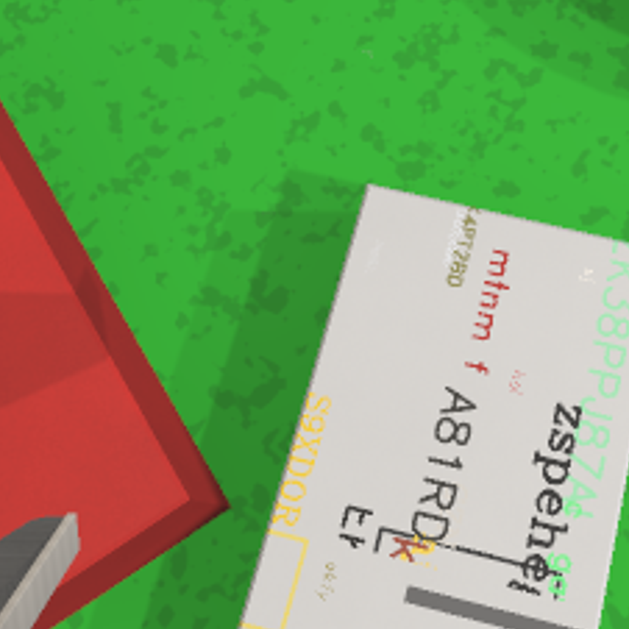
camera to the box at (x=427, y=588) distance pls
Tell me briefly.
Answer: 20.3 cm or so.
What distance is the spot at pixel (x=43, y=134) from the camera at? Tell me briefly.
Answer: I'd estimate 25.9 cm.
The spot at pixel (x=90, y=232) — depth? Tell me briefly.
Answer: I'd say 25.1 cm.
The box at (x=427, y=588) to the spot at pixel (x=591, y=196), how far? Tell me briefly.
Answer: Roughly 9.2 cm in a straight line.
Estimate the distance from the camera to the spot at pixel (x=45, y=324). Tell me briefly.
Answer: Approximately 21.1 cm.
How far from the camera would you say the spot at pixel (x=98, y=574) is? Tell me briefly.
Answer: The spot at pixel (x=98, y=574) sits about 21.3 cm away.
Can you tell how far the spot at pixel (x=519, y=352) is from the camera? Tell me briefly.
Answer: It's roughly 20.9 cm from the lens.
